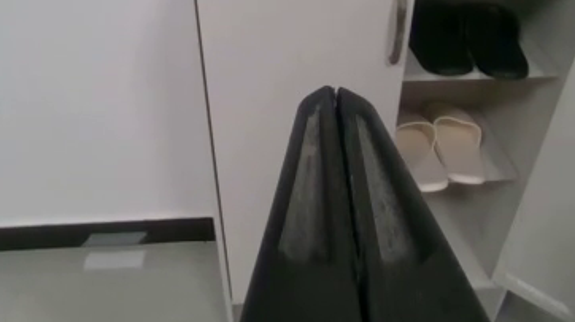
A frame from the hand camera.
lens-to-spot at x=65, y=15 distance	75.8 cm
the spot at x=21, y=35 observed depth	77.3 cm
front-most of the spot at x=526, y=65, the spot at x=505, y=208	The spot at x=526, y=65
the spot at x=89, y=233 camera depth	105.7 cm
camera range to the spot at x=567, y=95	63.6 cm
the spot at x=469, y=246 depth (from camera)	92.3 cm
